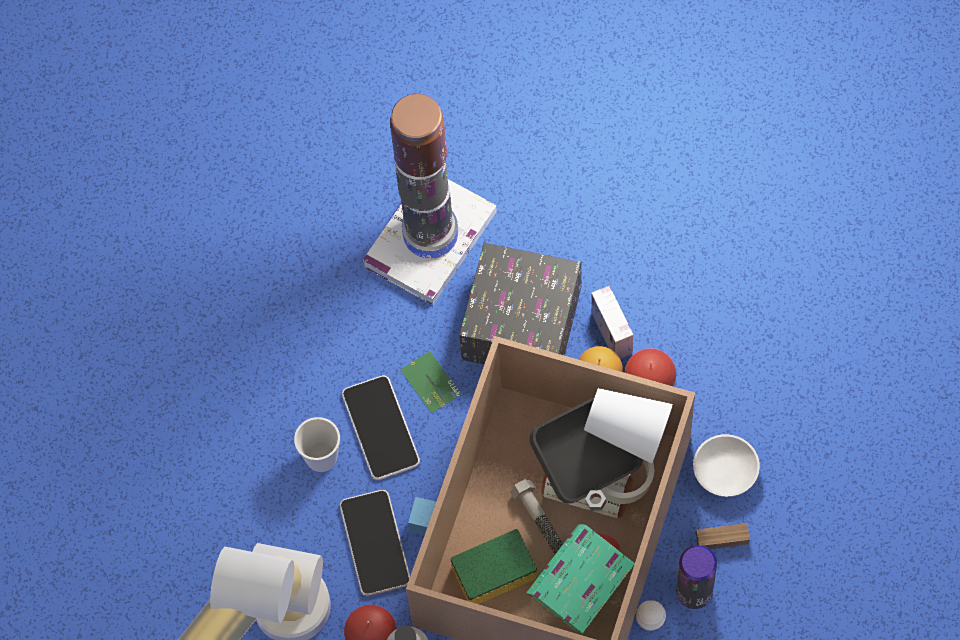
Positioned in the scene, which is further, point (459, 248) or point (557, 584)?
point (459, 248)

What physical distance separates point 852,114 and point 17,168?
4.276 feet

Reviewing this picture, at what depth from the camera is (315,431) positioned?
4.014 metres

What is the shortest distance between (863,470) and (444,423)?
2.039ft

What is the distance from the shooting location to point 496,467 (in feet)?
13.198

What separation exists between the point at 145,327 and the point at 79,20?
21.83 inches

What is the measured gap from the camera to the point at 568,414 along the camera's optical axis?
12.843 ft

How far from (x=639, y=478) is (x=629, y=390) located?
0.156 metres

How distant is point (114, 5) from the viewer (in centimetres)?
436.9

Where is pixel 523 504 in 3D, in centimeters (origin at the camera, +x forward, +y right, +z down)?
(399.8, 6.4, 27.0)

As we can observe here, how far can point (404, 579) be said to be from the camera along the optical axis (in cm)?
395.1

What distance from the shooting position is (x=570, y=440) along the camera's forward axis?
390.9 centimetres

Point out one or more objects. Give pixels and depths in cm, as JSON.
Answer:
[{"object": "phone", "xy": [375, 543], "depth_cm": 397.5}]

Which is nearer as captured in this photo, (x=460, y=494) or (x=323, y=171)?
(x=460, y=494)

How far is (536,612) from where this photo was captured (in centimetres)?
393.0

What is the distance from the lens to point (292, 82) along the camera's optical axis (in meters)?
4.301

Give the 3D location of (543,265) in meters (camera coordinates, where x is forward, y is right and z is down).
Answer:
(4.055, 0.094, -0.081)

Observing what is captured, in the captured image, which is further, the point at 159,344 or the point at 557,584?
the point at 159,344
